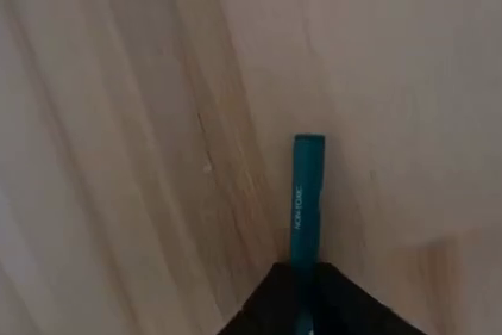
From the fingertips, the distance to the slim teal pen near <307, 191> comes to 29 mm.
